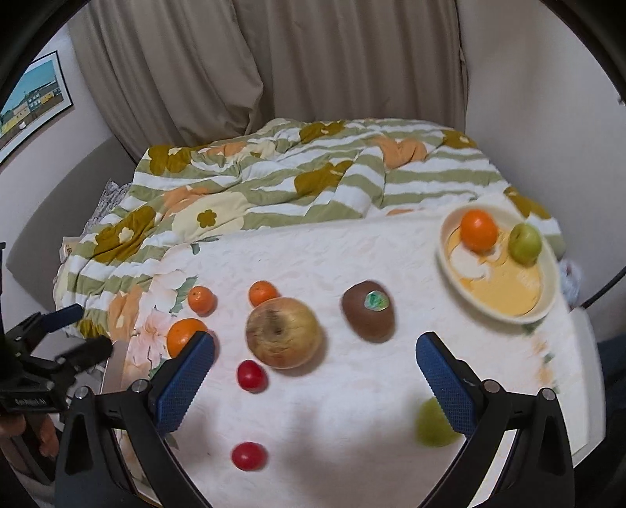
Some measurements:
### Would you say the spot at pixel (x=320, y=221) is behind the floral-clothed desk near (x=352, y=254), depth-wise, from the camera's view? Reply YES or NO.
YES

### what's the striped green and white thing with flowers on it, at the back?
It's a floral bedspread or duvet on a bed.

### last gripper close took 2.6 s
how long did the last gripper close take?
2.6 s

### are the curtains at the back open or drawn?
Drawn shut

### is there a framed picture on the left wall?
Yes, there is.

